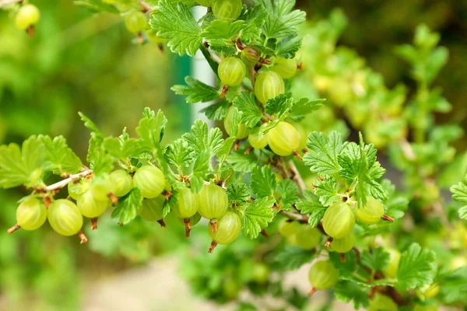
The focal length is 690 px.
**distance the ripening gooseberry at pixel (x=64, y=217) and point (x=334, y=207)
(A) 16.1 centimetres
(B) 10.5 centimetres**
B

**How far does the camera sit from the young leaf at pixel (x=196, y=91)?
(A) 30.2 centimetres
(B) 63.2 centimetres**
A

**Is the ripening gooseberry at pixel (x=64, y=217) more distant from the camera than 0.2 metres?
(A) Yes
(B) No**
A

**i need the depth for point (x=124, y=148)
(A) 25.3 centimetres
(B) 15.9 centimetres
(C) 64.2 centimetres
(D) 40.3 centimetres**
A

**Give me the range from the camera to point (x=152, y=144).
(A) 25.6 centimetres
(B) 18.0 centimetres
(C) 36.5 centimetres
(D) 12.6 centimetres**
A

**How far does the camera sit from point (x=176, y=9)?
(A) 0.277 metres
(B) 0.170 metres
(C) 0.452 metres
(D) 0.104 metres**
A

